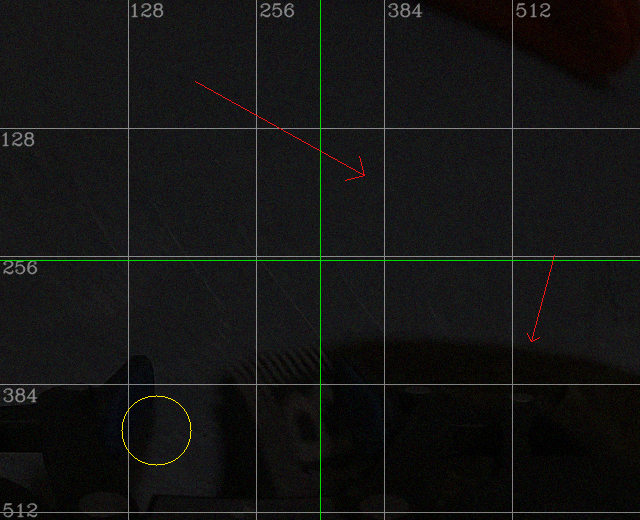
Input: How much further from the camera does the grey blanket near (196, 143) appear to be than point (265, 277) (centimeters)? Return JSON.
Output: {"answer_cm": 5.5}
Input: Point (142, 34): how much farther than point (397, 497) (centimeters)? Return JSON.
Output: {"answer_cm": 32.8}
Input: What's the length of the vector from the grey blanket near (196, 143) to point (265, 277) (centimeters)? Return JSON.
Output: {"answer_cm": 11.7}
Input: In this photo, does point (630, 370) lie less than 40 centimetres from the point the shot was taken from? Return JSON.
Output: {"answer": true}
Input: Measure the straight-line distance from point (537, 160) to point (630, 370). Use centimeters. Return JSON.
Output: {"answer_cm": 21.3}
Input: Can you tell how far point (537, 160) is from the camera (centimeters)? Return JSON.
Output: {"answer_cm": 40.9}
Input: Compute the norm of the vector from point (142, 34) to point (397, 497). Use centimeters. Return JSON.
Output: {"answer_cm": 44.9}
